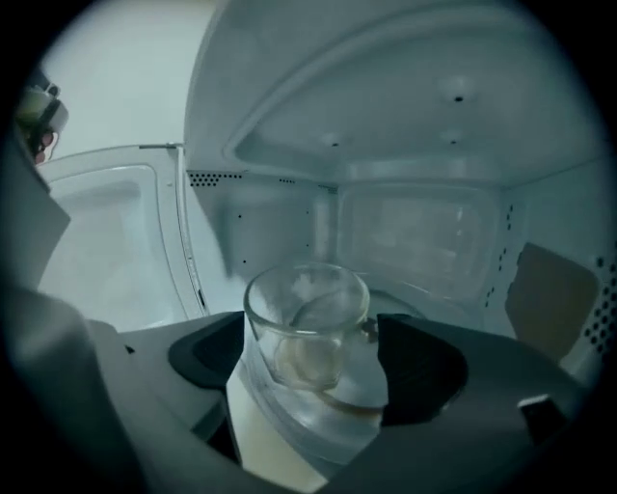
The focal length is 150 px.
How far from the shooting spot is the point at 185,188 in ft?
0.391

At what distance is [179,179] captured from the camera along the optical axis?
0.367 feet

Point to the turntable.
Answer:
(396, 295)

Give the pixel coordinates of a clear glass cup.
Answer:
(306, 323)

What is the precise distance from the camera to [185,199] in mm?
122
